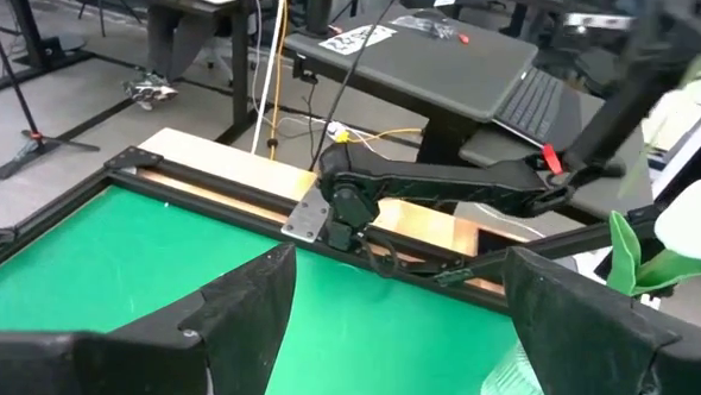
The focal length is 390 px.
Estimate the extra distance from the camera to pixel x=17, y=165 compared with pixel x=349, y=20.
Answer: 32.9 in
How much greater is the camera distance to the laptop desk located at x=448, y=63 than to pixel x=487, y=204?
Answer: 13.3 in
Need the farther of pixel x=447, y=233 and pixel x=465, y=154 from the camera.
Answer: pixel x=465, y=154
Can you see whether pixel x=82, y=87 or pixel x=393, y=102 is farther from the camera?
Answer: pixel x=82, y=87
